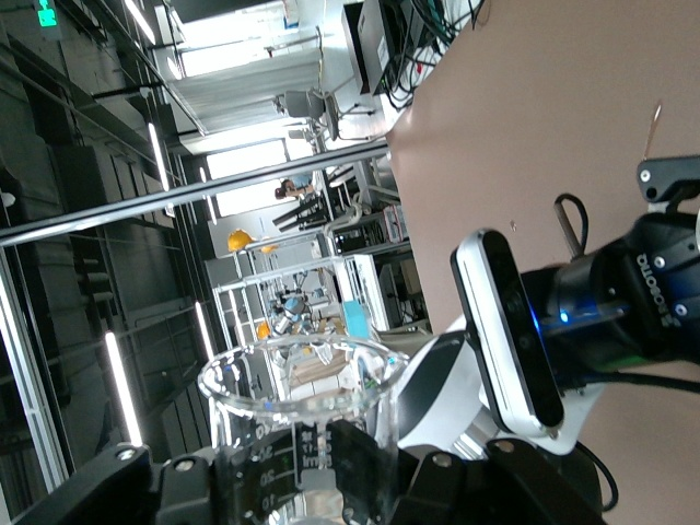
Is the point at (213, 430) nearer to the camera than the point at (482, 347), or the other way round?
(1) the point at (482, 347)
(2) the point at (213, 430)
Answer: 2
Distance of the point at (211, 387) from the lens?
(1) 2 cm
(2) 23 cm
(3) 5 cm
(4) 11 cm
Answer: 4
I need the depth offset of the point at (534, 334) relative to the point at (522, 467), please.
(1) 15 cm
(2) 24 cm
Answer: 1
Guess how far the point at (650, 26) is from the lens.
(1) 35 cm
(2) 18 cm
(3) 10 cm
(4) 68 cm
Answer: 1
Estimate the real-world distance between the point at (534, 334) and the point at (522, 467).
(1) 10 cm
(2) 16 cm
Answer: 2
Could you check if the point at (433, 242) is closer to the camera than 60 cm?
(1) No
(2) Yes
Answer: 1
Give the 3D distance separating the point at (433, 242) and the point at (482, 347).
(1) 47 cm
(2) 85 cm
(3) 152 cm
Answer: 2
